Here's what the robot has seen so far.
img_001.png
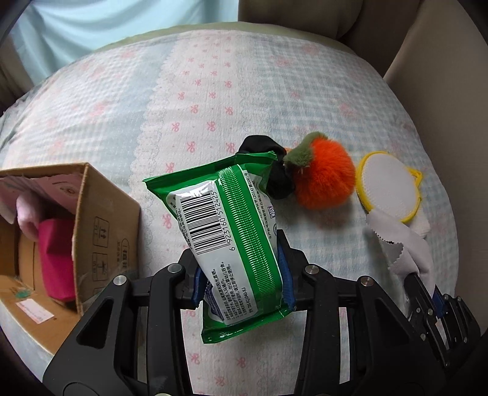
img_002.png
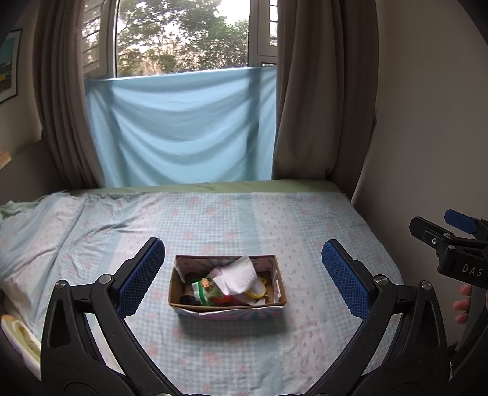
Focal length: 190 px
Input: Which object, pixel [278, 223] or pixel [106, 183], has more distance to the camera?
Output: pixel [106, 183]
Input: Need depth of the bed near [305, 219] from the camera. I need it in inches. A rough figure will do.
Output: 32
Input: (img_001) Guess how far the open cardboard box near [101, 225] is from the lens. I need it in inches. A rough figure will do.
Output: 4
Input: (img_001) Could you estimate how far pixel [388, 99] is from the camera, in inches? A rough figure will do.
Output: 12
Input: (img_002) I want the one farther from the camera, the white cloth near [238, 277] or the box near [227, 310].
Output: white cloth
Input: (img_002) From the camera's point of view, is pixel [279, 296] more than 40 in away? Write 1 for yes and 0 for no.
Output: 0
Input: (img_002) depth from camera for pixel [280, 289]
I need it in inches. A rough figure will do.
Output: 18
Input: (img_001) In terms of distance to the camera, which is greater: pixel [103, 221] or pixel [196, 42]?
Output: pixel [196, 42]
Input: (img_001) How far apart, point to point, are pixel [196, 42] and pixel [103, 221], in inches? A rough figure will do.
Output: 16
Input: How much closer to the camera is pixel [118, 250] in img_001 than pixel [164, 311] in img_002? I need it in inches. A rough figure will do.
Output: 13
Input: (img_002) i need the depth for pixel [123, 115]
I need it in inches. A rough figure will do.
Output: 37
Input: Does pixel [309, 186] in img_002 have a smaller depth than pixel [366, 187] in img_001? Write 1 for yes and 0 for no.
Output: 0
